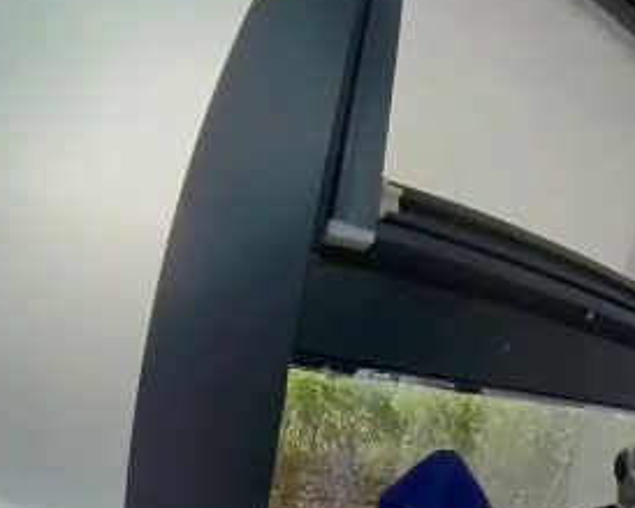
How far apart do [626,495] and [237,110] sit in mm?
302

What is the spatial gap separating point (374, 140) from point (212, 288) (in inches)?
6.31

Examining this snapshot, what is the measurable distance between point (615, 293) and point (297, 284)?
0.32 meters

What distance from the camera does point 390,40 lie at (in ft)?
0.98

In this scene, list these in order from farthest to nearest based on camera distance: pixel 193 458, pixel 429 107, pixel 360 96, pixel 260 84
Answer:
1. pixel 429 107
2. pixel 360 96
3. pixel 260 84
4. pixel 193 458

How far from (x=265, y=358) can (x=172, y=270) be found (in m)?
0.07

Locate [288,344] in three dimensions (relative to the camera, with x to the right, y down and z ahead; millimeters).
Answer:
(-16, 47, 179)

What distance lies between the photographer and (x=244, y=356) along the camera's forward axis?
17.2cm

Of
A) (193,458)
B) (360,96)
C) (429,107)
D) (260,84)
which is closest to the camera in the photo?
(193,458)

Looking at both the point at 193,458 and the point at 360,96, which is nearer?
the point at 193,458

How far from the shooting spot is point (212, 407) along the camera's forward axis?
16.1 centimetres

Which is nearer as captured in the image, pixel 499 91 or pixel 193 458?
pixel 193 458

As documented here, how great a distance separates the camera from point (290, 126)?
0.707 feet

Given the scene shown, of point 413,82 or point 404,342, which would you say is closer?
point 404,342

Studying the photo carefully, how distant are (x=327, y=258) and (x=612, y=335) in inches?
11.75

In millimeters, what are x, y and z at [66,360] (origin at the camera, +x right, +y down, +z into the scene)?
(-213, 77, 252)

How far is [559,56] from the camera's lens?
1.721ft

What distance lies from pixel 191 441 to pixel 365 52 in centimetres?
30.3

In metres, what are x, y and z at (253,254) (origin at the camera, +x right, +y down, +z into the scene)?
(-0.034, -0.001, 0.189)

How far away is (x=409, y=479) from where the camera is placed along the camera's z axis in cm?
16.4

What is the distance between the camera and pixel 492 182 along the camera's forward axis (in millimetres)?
426

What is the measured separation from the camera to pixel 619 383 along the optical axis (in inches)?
10.83

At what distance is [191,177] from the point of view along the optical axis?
19.4 cm
